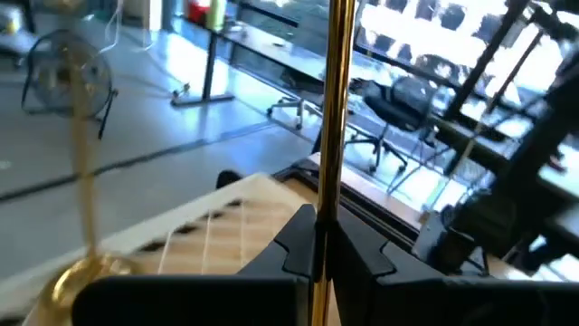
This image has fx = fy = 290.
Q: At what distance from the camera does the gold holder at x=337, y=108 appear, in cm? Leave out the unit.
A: 7.6
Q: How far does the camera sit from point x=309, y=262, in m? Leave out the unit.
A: 0.064
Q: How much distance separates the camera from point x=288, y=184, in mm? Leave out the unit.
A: 665
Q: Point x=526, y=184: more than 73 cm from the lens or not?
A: no
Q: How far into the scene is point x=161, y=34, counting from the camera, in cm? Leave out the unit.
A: 445.0
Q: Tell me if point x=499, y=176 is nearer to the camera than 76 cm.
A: yes
